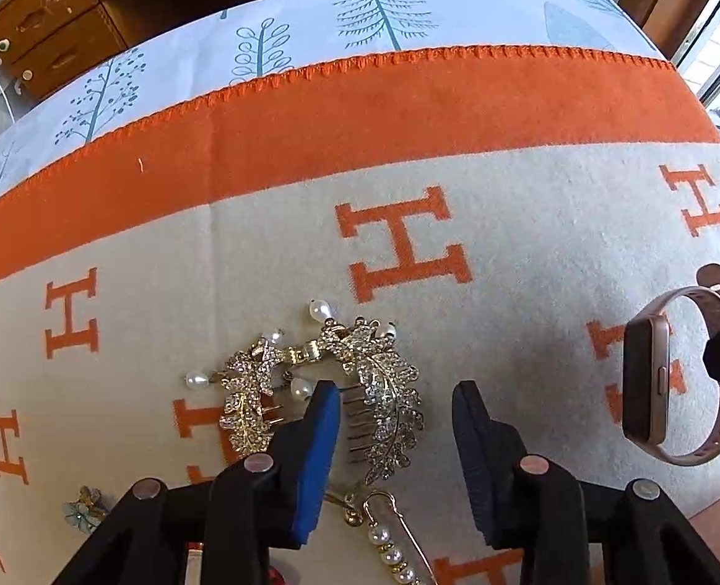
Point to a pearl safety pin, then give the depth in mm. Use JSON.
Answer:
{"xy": [399, 549], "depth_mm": 118}

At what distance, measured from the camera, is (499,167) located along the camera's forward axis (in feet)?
0.516

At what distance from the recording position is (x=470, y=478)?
0.285 ft

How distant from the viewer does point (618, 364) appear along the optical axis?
129mm

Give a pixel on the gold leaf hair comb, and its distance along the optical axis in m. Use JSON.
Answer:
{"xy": [387, 403], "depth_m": 0.133}

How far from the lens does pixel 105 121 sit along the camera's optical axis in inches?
7.73

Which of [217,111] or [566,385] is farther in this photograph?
[217,111]

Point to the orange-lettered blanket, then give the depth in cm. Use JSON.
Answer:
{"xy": [517, 224], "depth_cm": 14.9}

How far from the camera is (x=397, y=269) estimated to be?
14.8 centimetres

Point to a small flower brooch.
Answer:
(83, 512)

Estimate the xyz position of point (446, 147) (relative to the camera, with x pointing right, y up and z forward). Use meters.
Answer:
(0.038, 0.066, 0.162)

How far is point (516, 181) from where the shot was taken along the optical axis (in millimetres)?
155

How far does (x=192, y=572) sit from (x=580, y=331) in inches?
7.71

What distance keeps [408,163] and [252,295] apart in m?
0.087

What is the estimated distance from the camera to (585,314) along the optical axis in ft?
0.446

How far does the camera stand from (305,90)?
179 mm

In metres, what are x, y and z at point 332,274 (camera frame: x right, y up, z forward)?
(-0.011, 0.007, 0.150)

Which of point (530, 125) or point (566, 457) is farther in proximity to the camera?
point (530, 125)

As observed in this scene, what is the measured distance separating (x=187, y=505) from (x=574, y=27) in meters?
0.321

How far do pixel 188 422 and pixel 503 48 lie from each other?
9.95 inches
